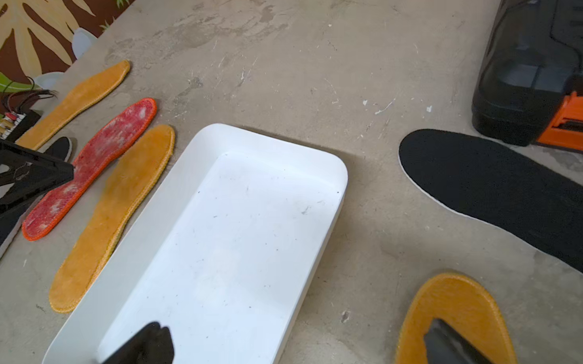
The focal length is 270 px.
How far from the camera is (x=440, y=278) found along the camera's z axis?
0.703 feet

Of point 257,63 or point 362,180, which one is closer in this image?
point 362,180

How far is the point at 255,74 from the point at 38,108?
448mm

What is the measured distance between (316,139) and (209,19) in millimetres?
367

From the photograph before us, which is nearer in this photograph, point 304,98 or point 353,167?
point 353,167

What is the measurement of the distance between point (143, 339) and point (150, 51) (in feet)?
1.82

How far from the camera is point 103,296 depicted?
256mm

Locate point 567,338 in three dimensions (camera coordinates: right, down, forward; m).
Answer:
(0.192, 0.101, 0.183)

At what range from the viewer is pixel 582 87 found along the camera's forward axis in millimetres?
190

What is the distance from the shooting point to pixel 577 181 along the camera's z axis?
0.23m

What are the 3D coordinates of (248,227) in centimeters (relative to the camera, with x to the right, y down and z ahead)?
(-4.5, 4.5, 27.7)

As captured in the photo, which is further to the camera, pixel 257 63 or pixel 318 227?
pixel 257 63

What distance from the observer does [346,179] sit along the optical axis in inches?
9.20

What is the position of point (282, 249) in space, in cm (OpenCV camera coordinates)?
(-0.9, 6.1, 25.8)

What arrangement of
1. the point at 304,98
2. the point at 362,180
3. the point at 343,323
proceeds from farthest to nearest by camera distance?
the point at 304,98
the point at 362,180
the point at 343,323

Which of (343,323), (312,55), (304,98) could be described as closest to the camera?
(343,323)

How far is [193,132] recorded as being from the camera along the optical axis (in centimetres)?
37.7

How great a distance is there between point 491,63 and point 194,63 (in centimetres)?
41.6

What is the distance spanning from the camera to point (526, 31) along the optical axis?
0.22 metres

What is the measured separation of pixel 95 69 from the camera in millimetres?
531

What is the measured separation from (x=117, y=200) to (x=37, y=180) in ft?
0.30

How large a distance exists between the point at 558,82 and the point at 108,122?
553mm

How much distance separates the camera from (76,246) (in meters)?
0.33
